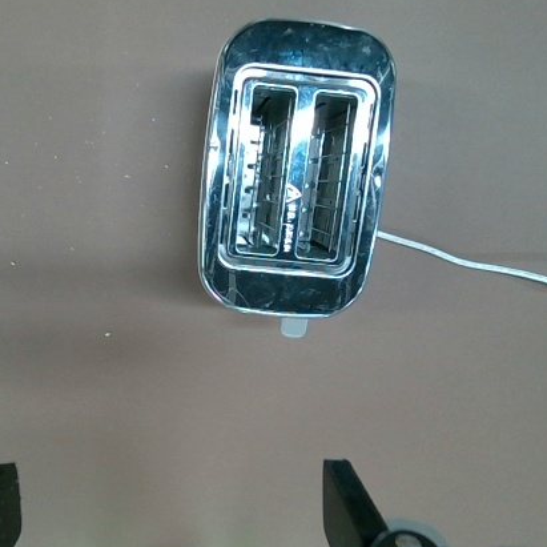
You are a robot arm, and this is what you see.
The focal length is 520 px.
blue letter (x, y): not visible
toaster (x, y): <297, 221>
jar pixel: can't see any jar
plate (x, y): plate not visible
